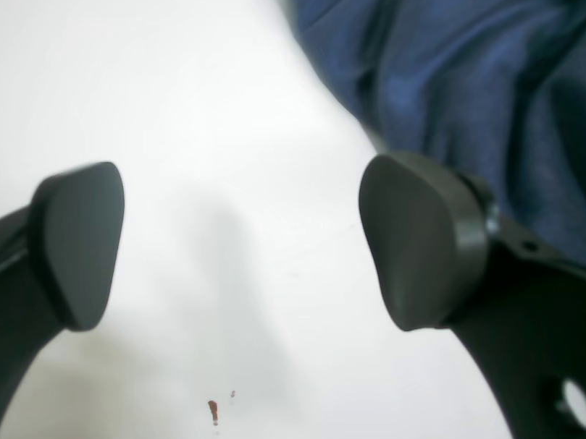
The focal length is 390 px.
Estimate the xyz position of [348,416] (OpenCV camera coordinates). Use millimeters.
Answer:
(25, 92, 187)

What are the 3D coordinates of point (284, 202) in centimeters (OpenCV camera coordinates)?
(-0.6, -1.0, 23.3)

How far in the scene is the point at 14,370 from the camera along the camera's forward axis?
0.233 ft

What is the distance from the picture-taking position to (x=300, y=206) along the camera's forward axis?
0.759 feet

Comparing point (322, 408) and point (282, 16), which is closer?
point (322, 408)

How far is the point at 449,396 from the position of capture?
0.627 ft

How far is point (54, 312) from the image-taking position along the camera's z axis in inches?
3.04

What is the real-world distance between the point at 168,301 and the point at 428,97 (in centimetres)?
18.5

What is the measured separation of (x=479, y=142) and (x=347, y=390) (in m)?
0.138

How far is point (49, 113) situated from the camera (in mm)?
265

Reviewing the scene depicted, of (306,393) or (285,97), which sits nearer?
(306,393)

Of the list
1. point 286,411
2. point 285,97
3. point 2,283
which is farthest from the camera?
point 285,97

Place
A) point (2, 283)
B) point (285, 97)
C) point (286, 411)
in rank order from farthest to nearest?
point (285, 97) → point (286, 411) → point (2, 283)

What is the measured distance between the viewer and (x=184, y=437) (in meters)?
0.184

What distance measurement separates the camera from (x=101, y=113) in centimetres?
26.4

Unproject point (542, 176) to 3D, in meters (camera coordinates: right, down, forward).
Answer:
(0.116, -0.020, 0.194)

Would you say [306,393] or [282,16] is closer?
[306,393]

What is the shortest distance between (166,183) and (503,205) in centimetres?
18.5

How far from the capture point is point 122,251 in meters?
0.222

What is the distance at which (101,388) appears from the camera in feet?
0.633

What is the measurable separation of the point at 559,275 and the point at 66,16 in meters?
0.379

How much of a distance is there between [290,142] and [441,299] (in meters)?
0.186

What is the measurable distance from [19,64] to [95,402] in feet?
0.856
